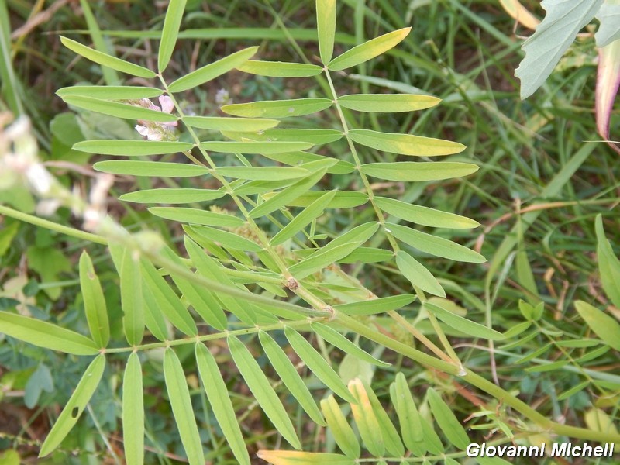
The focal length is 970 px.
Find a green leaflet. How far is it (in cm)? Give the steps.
Pixel: (418, 170)
Opposite edges: (361, 170), (477, 169)
Size in the image = √((477 - 361)² + (170 - 169)²) = 116 px
Physical size ≈ 2.5 cm
Distance = focal length × physical size / size in the image = 970 × 2.5 / 116 = 20.9 cm
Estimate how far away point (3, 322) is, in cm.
18.7
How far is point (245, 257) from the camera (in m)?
0.210
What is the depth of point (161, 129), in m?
0.196
